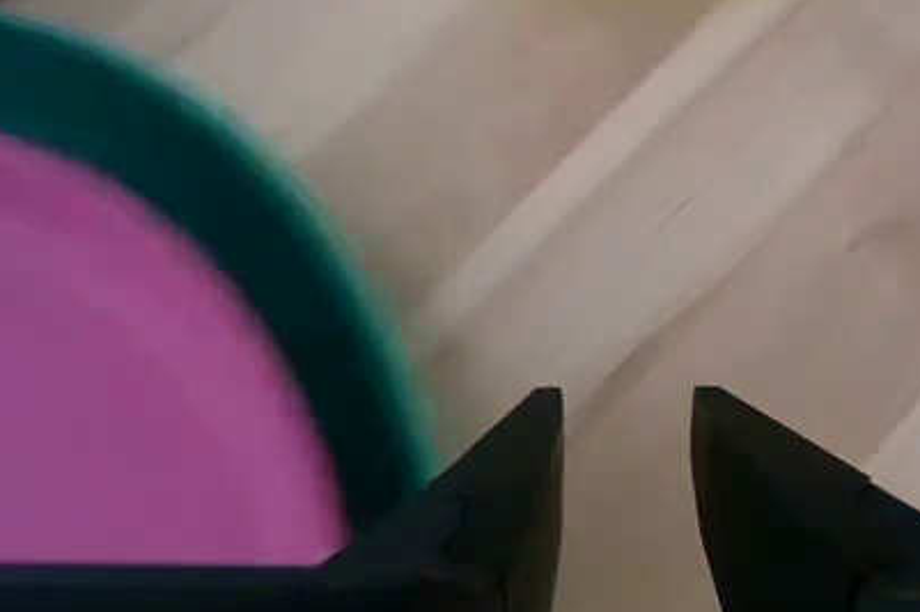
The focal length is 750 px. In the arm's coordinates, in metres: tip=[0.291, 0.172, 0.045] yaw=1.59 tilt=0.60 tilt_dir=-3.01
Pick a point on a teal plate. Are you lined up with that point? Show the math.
Teal plate: pixel (76, 95)
Going straight down, the gripper lands at: (622, 436)
Offset right in the image: about -0.114 m
Offset up in the image: about 0.070 m
Image right, in the arm's axes = (cos(yaw), sin(yaw)) = (cos(1.59), sin(1.59)) = (-0.019, 1.000)
Image up, in the arm's axes = (-sin(yaw), cos(yaw)) = (-1.000, -0.019)
Move = offset right * image right + offset up * image up = -0.114 * (-0.019, 1.000) + 0.070 * (-1.000, -0.019) = (-0.068, -0.115) m
New position = tip + move = (0.291, 0.172) + (-0.068, -0.115) = (0.223, 0.057) m
Distance to move = sqrt((-0.068)^2 + (-0.115)^2) = 0.134 m
Lined up (within 0.02 m)? 0.134 >= 0.02, so no
